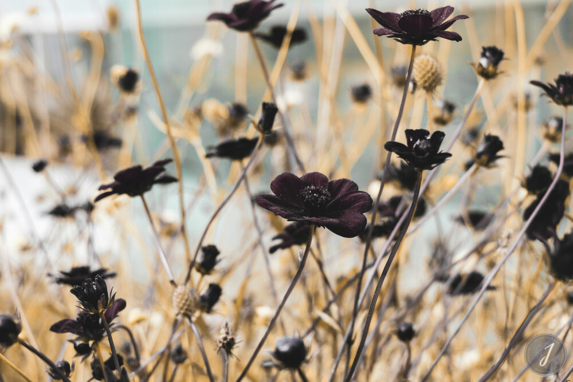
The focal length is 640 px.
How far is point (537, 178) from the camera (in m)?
0.270
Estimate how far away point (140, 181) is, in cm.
26.7
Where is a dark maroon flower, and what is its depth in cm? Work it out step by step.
Location: (319, 202)
Endpoints: (258, 195), (367, 211)
Span in pixels = √((367 − 258)² + (211 − 195)²) = 110 px
Physical span ≈ 3.9 cm
Depth = focal length × physical span / span in pixels = 640 × 3.9 / 110 = 22.7 cm
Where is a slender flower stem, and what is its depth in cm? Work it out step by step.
Location: (221, 207)
Endpoints: (184, 283), (261, 134)
Span in pixels = √((261 − 184)² + (283 − 134)²) = 168 px
Physical span ≈ 6.7 cm
Depth = focal length × physical span / span in pixels = 640 × 6.7 / 168 = 25.5 cm
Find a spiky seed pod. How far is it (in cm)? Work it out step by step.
Location: (427, 73)
Endpoints: (422, 54), (432, 92)
Span in pixels = √((432 − 422)² + (92 − 54)²) = 39 px
Physical span ≈ 1.7 cm
Depth = focal length × physical span / span in pixels = 640 × 1.7 / 39 = 27.9 cm
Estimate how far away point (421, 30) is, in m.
0.223
